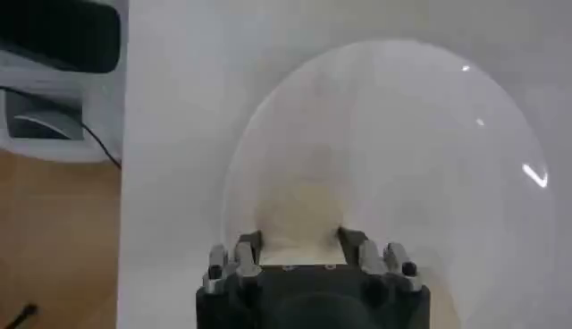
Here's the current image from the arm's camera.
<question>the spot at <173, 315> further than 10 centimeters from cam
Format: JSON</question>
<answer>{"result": true}</answer>
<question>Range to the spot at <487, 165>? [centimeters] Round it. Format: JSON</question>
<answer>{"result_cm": 28}</answer>
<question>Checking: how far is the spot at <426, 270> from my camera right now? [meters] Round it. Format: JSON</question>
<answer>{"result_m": 0.28}</answer>
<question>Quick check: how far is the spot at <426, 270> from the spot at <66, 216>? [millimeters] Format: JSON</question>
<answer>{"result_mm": 1186}</answer>
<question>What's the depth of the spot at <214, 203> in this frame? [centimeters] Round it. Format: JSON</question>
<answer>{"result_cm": 26}</answer>
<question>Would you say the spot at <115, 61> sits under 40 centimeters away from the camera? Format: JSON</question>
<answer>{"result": false}</answer>
